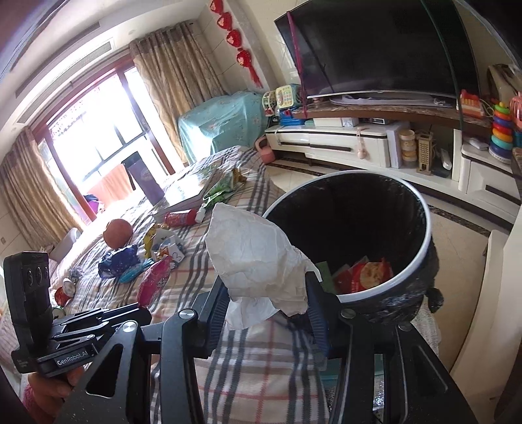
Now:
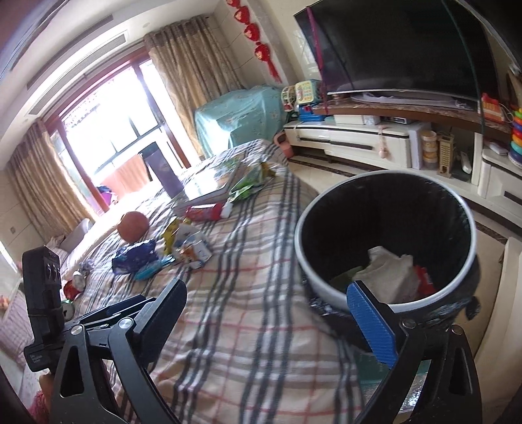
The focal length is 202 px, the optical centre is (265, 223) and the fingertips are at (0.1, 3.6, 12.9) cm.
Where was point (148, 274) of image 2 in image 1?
[131, 277]
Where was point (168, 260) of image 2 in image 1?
[148, 262]
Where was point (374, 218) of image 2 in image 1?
[339, 217]
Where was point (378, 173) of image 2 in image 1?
[339, 174]
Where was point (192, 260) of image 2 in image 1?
[168, 262]
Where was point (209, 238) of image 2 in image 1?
[184, 242]
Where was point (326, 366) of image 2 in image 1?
[279, 354]
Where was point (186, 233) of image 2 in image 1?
[163, 237]
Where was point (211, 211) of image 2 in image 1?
[187, 216]
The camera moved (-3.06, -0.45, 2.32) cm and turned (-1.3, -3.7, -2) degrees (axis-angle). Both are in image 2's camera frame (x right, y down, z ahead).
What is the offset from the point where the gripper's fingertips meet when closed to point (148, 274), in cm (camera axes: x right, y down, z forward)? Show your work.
Match in image 1: (131, 277)
Lens distortion: too large to triangulate
Depth by eye ~ 29.6 cm
Right of the camera ~ -20.0 cm
Down from the camera ~ 8.7 cm
From the fingertips = (right, down, depth) - fingertips = (-20.0, 8.7, 29.6) - (0.1, 3.6, 12.9) = (-20.1, 5.1, 16.7) cm
Would the fingertips close on that exact spot? no
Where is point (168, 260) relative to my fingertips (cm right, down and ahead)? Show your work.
Match in image 1: (148, 262)
Lens distortion: too large to triangulate
Depth by eye ~ 31.3 cm
Right of the camera ~ -16.5 cm
Down from the camera ~ 6.2 cm
From the fingertips = (right, down, depth) - fingertips = (-16.5, 6.2, 31.3) - (0.1, 3.6, 12.9) = (-16.6, 2.6, 18.4) cm
Would the fingertips close on that exact spot? no
